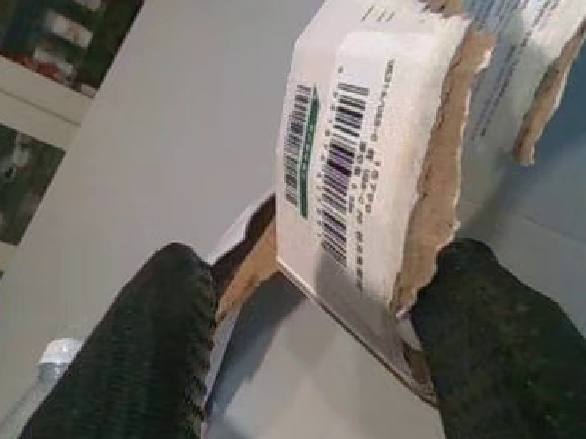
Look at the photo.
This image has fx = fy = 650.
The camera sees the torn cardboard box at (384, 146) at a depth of 9.9cm.
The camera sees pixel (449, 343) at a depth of 8.0cm.
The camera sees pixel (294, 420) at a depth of 17.8cm.
